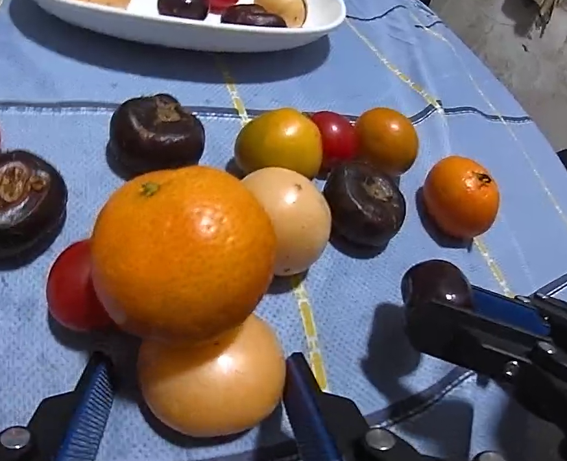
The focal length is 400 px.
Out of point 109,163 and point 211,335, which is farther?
point 109,163

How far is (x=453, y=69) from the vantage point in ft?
1.216

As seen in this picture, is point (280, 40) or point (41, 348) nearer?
point (41, 348)

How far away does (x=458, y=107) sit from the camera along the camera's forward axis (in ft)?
1.057

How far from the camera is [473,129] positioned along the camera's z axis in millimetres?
310

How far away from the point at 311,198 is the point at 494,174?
0.702ft

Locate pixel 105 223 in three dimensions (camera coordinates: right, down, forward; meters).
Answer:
(-0.040, -0.002, 0.083)

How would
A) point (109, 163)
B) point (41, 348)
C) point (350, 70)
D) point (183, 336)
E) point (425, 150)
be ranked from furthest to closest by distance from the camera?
point (350, 70) > point (425, 150) > point (109, 163) > point (41, 348) > point (183, 336)

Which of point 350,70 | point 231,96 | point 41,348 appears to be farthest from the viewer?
point 350,70

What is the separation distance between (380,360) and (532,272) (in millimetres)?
156

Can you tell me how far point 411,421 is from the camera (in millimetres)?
143

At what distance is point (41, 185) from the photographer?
121 mm

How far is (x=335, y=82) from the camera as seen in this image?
270 millimetres

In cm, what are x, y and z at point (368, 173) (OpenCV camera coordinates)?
(4.1, -2.7, 18.4)

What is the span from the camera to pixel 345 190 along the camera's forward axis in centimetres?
17.3

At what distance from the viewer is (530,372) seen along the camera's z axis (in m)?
0.103

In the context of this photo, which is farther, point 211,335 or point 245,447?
point 245,447

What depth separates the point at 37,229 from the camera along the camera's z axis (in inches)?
4.64

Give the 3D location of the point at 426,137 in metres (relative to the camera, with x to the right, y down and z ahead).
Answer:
(0.102, -0.065, 0.263)

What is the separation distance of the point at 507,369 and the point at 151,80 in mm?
214

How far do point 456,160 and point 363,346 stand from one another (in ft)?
0.382

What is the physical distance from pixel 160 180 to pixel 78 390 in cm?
5.7

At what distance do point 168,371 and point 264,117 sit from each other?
0.364 feet
